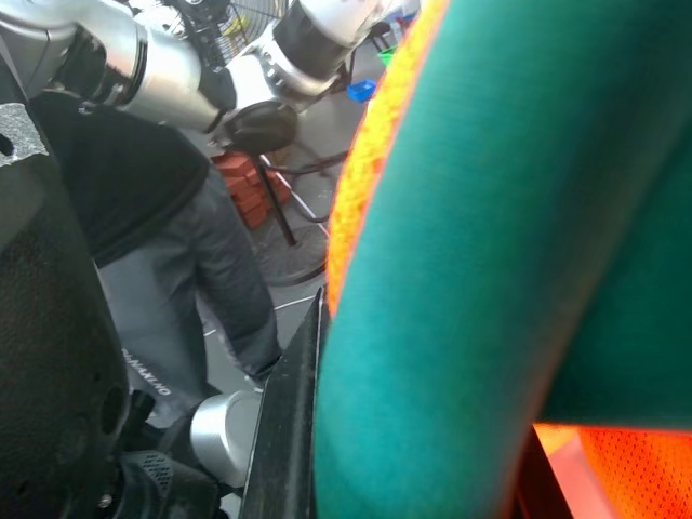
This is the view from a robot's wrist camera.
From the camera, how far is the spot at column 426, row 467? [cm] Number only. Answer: 6.2
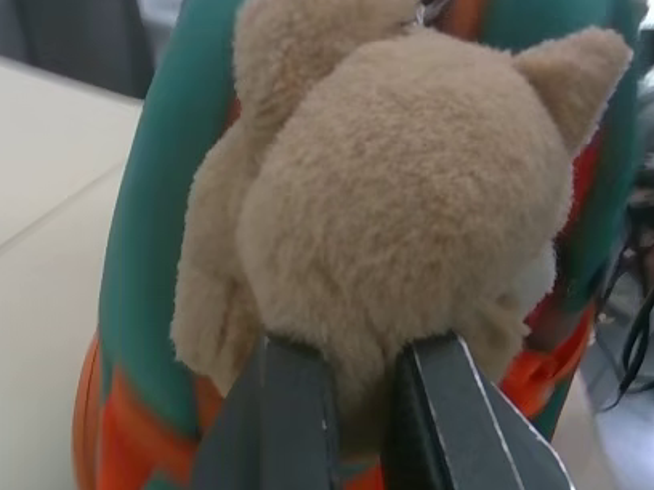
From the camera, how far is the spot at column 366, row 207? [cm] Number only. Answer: 7.9
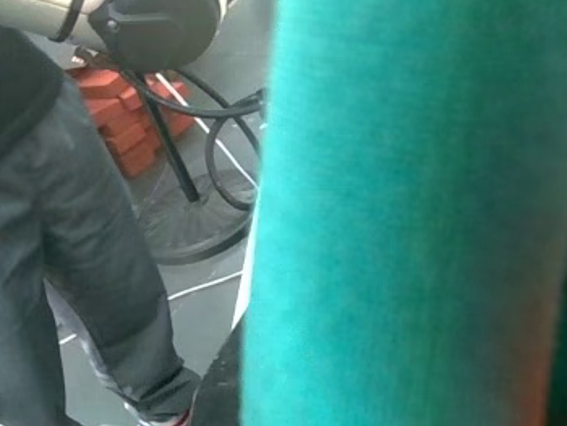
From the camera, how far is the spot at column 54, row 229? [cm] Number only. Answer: 76.2
